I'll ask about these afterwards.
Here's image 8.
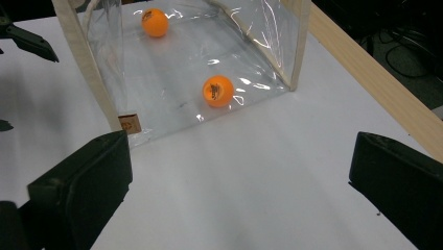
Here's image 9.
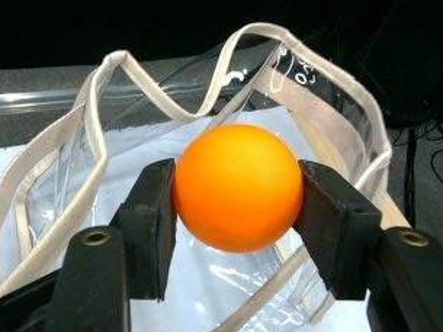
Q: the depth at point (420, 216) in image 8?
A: About 2.5 inches
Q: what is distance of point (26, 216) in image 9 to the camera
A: About 11.9 inches
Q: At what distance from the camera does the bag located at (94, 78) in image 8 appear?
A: About 6.9 inches
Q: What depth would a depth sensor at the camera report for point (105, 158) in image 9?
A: About 5.5 inches
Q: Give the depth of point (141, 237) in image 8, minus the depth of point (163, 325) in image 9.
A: -2.6 inches
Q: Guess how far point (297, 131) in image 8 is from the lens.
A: About 11.6 inches
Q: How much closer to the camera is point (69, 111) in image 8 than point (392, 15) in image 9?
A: 38.8 inches
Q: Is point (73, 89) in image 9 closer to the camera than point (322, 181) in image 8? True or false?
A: False
